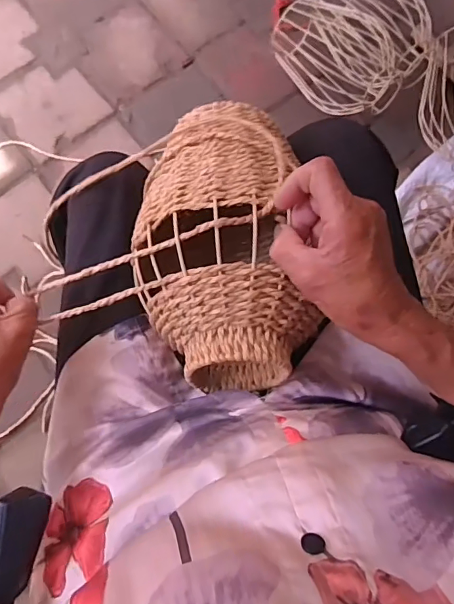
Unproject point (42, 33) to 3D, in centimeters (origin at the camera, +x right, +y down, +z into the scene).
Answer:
(-40.4, -58.8, 104.4)

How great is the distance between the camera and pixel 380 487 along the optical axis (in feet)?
0.890

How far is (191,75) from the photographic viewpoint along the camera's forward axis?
103.9 cm

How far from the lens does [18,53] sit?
1.038 meters

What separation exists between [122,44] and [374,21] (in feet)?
1.735

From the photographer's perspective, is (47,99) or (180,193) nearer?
(180,193)

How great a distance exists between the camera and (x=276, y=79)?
1023 millimetres

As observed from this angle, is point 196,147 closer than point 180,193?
No

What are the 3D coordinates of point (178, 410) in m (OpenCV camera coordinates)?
(-0.038, 0.085, 0.372)

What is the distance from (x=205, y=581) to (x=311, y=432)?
128mm

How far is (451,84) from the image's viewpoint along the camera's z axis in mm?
1011

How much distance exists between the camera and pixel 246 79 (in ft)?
3.441

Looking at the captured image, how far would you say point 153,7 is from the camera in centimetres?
106.6

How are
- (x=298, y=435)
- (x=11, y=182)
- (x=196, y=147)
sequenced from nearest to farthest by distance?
(x=298, y=435)
(x=196, y=147)
(x=11, y=182)

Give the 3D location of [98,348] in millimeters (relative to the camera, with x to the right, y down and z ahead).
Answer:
(-111, 40, 410)

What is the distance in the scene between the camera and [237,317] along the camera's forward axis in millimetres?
351

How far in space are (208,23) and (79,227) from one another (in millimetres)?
827

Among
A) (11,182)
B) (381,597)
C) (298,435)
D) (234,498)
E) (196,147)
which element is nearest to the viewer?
(381,597)

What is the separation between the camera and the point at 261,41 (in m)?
1.073

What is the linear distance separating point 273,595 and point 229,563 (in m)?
0.026

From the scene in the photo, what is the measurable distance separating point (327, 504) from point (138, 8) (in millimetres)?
1137

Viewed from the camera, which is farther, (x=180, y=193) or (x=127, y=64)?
(x=127, y=64)

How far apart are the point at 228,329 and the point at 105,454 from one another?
5.31 inches
